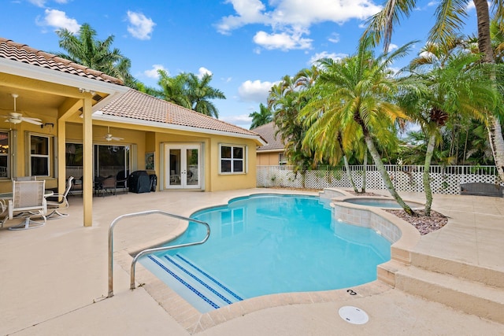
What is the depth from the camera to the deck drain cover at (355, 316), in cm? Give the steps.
Edges: (338, 311), (369, 319)
Real span across the line of sight ≈ 36.8 cm
Span in pixels = √((369 − 338)² + (319 − 311)²) = 32 px
Focal length ≈ 250 px
Depth = focal length × real span ÷ span in pixels = 250 × 36.8 ÷ 32 = 287.5 cm
